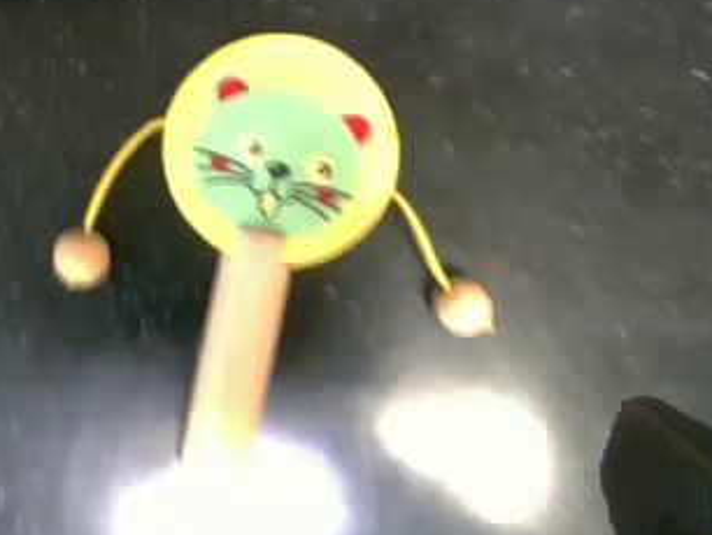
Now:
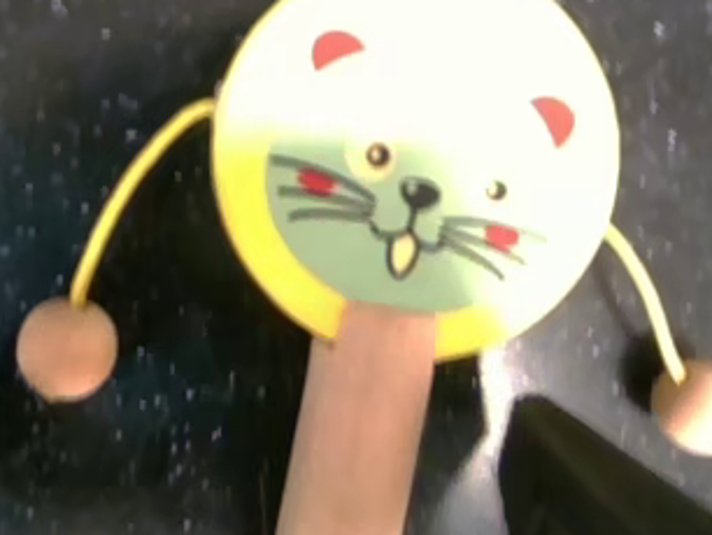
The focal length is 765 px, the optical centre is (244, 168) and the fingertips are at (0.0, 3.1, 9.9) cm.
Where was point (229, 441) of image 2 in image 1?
[175, 319]
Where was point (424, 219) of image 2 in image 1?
[281, 184]
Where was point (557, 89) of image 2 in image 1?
[359, 110]
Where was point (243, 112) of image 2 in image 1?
[180, 124]
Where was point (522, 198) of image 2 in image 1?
[339, 174]
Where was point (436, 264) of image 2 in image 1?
[289, 210]
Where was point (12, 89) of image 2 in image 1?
[56, 114]
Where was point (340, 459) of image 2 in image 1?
[225, 311]
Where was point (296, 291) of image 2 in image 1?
[208, 225]
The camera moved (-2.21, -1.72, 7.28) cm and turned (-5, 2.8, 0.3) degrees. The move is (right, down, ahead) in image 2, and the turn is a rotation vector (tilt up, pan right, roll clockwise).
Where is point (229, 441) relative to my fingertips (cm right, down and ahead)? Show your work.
In image 1: (175, 319)
Lens distortion: small
Without the rotation = (175, 319) rotated by (5, -2.8, -0.3) degrees = (139, 252)
Disparity in y = 252 - 441 = -189 px
Pixels from centre = 252 - 168 = 84 px
Depth = (focal length × move down - pixels from centre × move ahead) / disparity = (765 × (-1.72) - 84 × 7.28) / (-189) = (-1315.8 - 611.52) / (-189) = -1927.32 / (-189) = 10.2 cm
Right of the camera = (x - centre x) × depth / focal length = (229 - 244) × 10.2 / 765 = -0.2 cm
Down from the camera = (y - centre y) × depth / focal length = (441 - 168) × 10.2 / 765 = 3.6 cm
Offset = (right, down, depth) - fingertips = (-0.2, 3.6, 10.2) - (0.0, 3.1, 9.9) = (-0.2, 0.5, 0.3) cm
If I closed now, would that point be between the fingertips? yes
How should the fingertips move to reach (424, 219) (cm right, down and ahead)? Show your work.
In image 1: (281, 184)
Lens distortion: small
Without the rotation = (281, 184) rotated by (5, -2.8, -0.3) degrees = (244, 117)
Disparity in x = 244 - 424 = -180 px
Pixels from centre = 244 - 244 = 0 px
Depth = (focal length × move right - pixels from centre × move ahead) / disparity = (765 × (-2.21) - 0 × 7.28) / (-180) = (-1690.65 - 0) / (-180) = -1690.65 / (-180) = 9.4 cm
Right of the camera = (x - centre x) × depth / focal length = (424 - 244) × 9.4 / 765 = 2.2 cm
Down from the camera = (y - centre y) × depth / focal length = (219 - 168) × 9.4 / 765 = 0.6 cm
Offset = (right, down, depth) - fingertips = (2.2, 0.6, 9.4) - (0.0, 3.1, 9.9) = (2.2, -2.5, -0.5) cm
If I closed now, would that point be between the fingertips? no
